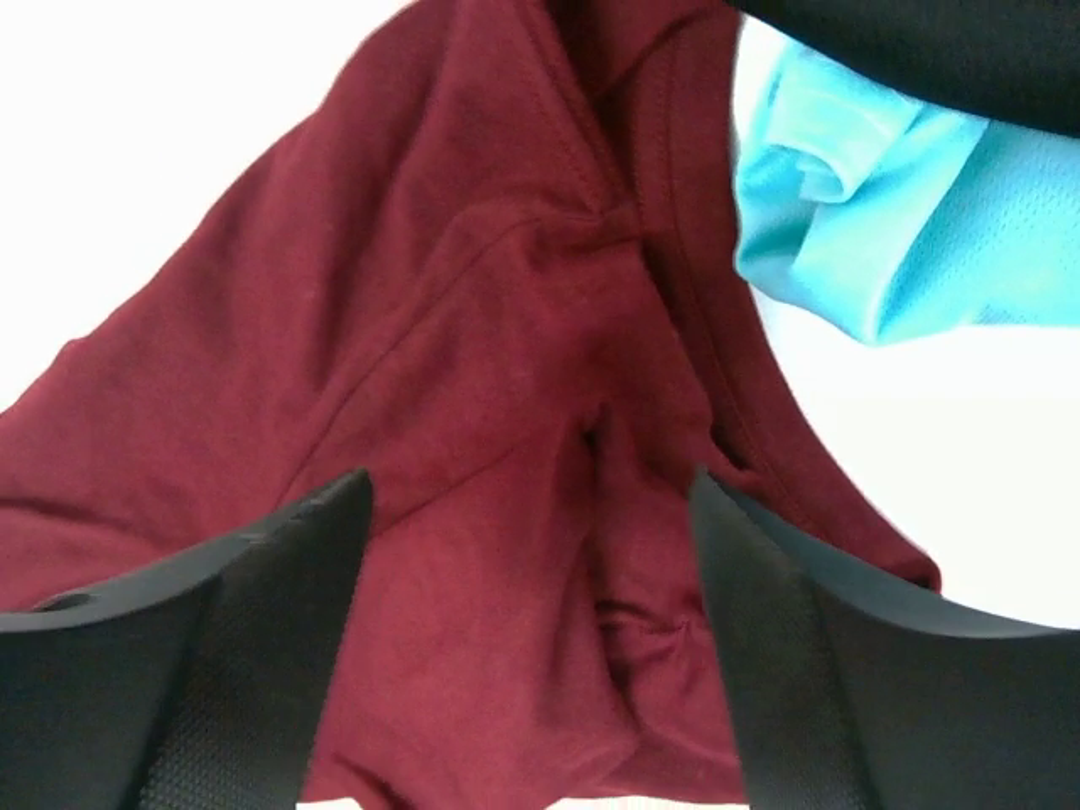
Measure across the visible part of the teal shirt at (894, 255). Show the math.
Physical span ≈ 4.6 cm
Edge pixels: (863, 344), (947, 110)
Span in the image = √((947 - 863)² + (344 - 110)²) = 249 px
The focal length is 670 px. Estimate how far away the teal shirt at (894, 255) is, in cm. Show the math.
Depth = focal length · physical span / span in the image = 670 · 4.6 / 249 = 12.4 cm
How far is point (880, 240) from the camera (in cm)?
12.8
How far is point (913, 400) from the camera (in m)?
0.17
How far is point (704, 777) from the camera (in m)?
0.21
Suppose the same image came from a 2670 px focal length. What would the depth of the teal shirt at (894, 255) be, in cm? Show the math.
Depth = focal length · physical span / span in the image = 2670 · 4.6 / 249 = 49.3 cm
